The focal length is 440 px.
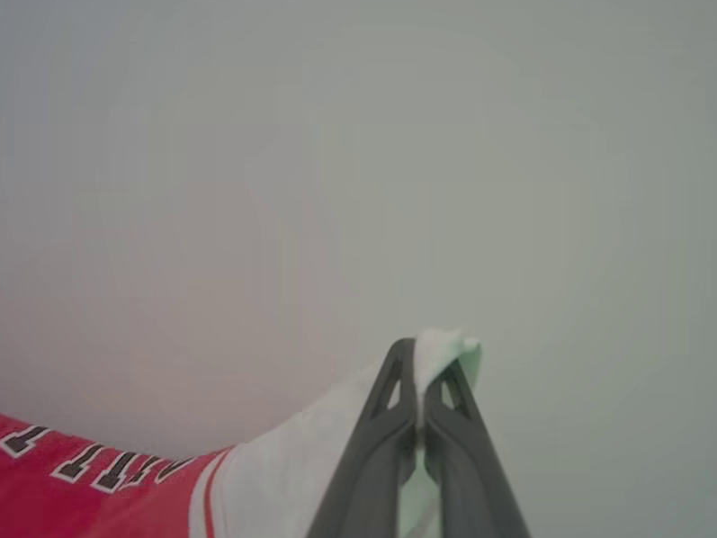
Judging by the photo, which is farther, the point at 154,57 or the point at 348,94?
the point at 154,57

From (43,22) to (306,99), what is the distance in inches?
5.61

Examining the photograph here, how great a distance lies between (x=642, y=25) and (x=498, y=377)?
0.537ft

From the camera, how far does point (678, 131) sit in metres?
0.173

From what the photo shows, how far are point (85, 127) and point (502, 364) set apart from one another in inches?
9.60

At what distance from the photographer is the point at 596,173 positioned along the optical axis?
18.5cm

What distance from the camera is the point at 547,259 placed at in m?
0.196

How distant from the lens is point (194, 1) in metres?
0.222

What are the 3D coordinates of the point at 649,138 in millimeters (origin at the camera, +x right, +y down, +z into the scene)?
(122, -55, 176)

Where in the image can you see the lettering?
(84, 463)

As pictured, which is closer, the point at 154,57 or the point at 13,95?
the point at 154,57

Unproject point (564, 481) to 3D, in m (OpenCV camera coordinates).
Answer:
(0.107, 0.111, 0.211)

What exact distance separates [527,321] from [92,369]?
0.277 m

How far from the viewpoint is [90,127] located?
0.249 m

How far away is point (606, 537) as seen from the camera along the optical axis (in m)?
0.209

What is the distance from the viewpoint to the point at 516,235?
19.8 centimetres

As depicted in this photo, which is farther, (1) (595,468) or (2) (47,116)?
(2) (47,116)

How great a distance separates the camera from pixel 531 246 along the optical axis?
0.197 meters
